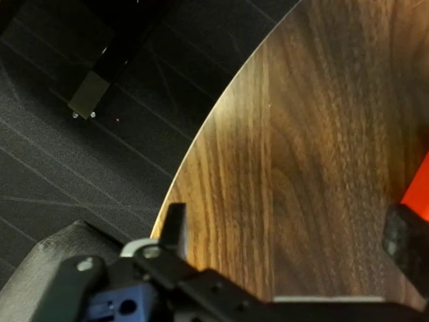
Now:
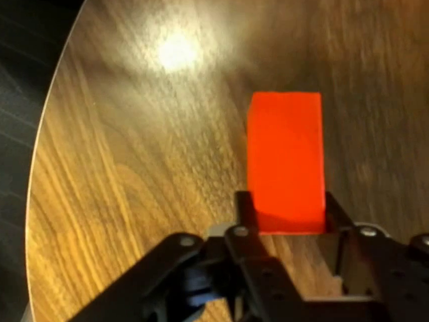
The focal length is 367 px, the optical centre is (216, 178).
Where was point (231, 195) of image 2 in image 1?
[376, 218]
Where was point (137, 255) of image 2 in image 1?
[265, 265]
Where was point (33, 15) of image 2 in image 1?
[51, 29]
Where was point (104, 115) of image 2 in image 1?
[275, 118]
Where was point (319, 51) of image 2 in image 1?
out of view
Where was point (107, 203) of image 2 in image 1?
[251, 207]
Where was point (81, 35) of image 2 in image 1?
[276, 40]
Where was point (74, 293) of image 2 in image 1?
hidden
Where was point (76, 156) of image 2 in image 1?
[235, 153]
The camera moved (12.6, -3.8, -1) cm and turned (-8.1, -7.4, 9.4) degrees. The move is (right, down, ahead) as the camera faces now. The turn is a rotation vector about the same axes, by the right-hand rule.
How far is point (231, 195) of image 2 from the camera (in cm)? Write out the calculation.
Match in image 1: (376, 218)
Lens distortion: small
With the camera's turn undone = (376, 218) rotated by (8.1, 7.4, -9.4) degrees = (436, 135)
Shift in x = 436 - 231 = 205 px
Pixels from centre = 436 - 216 = 220 px
Depth = (focal length * move right - pixels from centre * move ahead) / shift = (367 * 12.6 - 220 * (-1)) / 205 = (4624.2 - (-220)) / 205 = 4844.2 / 205 = 23.6 cm
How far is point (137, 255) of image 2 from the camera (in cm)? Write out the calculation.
Match in image 1: (265, 265)
Lens distortion: small
With the camera's turn undone = (265, 265) rotated by (8.1, 7.4, -9.4) degrees = (322, 200)
Shift in x = 322 - 137 = 185 px
Pixels from centre = 322 - 216 = 106 px
Depth = (focal length * move right - pixels from centre * move ahead) / shift = (367 * 12.6 - 106 * (-1)) / 185 = (4624.2 - (-106)) / 185 = 4730.2 / 185 = 25.6 cm
